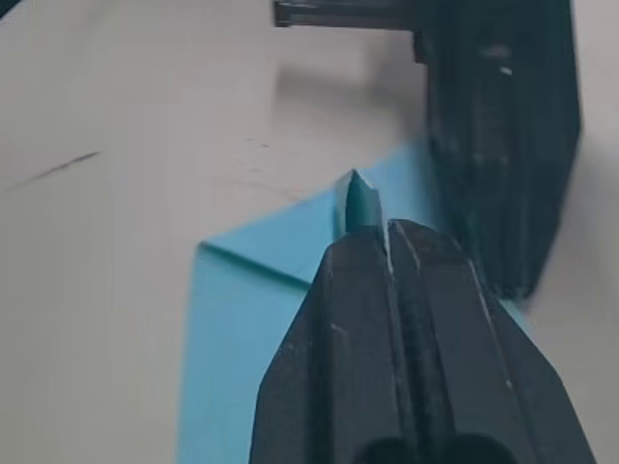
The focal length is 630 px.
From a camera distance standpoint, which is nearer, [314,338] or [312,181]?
[314,338]

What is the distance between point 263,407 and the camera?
0.215 feet

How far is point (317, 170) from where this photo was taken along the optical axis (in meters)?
0.166

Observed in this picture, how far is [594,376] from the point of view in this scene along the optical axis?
0.459 ft

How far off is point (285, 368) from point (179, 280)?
76mm

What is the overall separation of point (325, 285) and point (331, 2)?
121mm

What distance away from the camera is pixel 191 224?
150 mm

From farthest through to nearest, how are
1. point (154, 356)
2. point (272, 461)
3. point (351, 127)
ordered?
point (351, 127)
point (154, 356)
point (272, 461)

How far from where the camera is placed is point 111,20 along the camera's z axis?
7.90 inches

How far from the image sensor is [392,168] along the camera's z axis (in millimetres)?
169

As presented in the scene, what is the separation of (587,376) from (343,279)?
91mm

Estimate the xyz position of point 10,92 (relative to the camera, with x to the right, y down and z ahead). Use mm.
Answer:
(-82, -38, 170)

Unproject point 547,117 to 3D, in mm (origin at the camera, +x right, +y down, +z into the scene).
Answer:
(54, -26, 138)

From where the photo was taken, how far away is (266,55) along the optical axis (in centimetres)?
19.8

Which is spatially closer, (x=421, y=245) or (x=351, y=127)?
(x=421, y=245)

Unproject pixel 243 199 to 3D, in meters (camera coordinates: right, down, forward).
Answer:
(-0.016, -0.008, 0.157)

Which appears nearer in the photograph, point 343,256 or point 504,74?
point 343,256

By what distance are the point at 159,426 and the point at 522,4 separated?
0.399 feet

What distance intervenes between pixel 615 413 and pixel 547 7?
94 millimetres

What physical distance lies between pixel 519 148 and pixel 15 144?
0.122 m

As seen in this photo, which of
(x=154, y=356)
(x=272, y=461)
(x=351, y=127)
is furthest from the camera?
(x=351, y=127)

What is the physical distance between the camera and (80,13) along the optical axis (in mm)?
200

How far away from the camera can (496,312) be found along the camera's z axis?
0.073 meters
